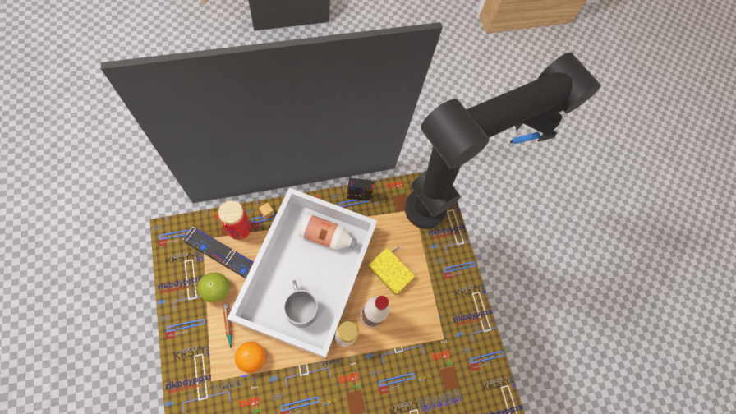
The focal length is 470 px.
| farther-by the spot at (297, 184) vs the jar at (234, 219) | 89 cm |
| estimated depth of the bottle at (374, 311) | 110 cm |
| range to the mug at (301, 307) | 125 cm |
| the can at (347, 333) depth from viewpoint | 112 cm |
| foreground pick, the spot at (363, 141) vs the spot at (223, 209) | the spot at (223, 209) |
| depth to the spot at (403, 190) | 141 cm |
